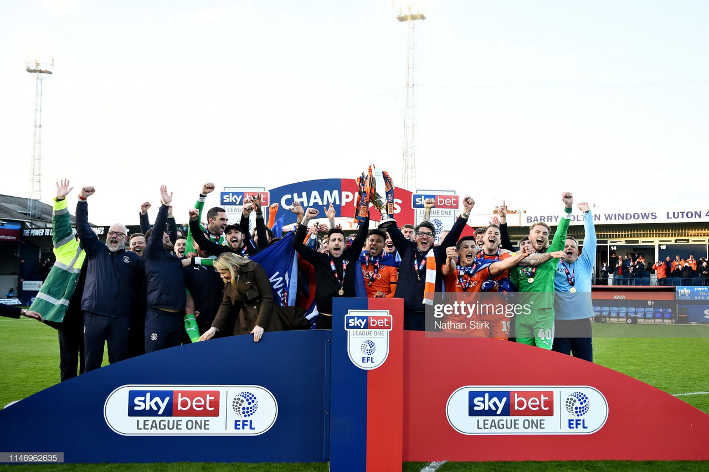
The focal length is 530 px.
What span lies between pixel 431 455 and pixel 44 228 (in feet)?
96.5

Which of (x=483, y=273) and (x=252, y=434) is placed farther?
(x=483, y=273)

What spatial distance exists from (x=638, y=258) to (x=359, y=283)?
1708cm

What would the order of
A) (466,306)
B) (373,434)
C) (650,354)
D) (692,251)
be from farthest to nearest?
1. (692,251)
2. (650,354)
3. (466,306)
4. (373,434)

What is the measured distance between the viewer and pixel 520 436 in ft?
12.9

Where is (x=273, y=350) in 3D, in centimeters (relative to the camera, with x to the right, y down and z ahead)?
(-59, 85, 392)

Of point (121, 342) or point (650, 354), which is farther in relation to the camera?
point (650, 354)

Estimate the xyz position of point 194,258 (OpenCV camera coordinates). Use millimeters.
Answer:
(-1547, 222, 5137)

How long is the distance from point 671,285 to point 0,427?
59.6ft

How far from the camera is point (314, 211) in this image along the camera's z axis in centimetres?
501

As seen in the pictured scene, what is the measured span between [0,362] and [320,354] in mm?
7103

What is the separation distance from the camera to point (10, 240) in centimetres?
2675

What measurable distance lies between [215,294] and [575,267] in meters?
3.59

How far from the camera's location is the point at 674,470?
3.73 meters

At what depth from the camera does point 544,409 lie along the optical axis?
13.0 ft

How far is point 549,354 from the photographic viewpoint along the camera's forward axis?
3.97 metres

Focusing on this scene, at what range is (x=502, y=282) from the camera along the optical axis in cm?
496

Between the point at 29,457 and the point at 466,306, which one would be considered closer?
the point at 29,457

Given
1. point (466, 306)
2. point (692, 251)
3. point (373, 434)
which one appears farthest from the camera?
point (692, 251)

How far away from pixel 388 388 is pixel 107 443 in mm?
2039

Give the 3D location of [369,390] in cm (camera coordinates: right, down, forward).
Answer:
(10, 106, 365)

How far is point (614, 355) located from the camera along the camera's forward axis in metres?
9.87

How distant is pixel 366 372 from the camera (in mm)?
3660
